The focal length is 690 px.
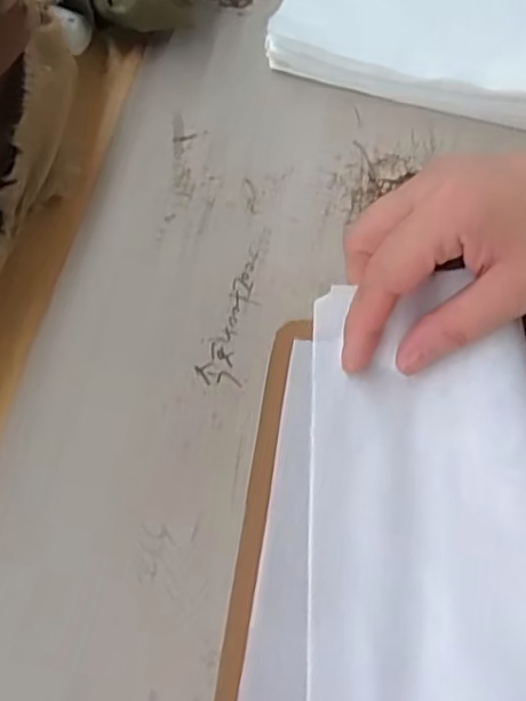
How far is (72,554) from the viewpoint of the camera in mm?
277

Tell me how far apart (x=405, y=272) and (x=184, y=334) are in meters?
0.103

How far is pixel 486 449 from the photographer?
26.4cm

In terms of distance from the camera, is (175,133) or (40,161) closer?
(40,161)

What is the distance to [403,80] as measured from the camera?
1.150 feet

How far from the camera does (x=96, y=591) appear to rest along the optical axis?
27.2 centimetres

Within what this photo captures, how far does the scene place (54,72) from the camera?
321 mm

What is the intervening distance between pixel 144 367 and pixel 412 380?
113mm

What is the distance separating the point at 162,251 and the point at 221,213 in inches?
1.34

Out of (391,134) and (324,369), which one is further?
(391,134)

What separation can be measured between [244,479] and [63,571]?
0.235 feet

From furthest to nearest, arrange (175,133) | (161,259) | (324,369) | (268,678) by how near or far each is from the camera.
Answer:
(175,133) → (161,259) → (324,369) → (268,678)

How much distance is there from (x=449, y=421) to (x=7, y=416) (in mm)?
176

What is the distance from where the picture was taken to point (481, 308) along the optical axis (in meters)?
0.263

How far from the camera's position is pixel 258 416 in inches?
11.57

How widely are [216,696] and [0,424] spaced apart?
13.0 cm

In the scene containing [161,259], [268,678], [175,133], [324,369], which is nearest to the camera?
[268,678]

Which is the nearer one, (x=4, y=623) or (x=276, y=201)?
(x=4, y=623)

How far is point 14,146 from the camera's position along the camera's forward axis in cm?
31.0

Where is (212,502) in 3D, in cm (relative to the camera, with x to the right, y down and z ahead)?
(-1.8, 5.6, 28.1)

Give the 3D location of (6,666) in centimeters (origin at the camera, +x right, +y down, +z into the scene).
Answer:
(-8.6, 10.5, 26.7)

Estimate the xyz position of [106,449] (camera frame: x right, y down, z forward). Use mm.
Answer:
(-60, 36, 288)

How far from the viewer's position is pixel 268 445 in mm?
289
